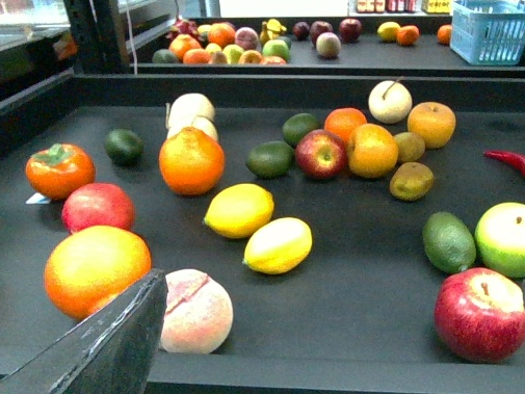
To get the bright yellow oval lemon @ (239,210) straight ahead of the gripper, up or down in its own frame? down
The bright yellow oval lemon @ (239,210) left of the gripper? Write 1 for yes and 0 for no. 1
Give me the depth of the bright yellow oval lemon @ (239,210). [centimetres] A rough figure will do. 52 cm
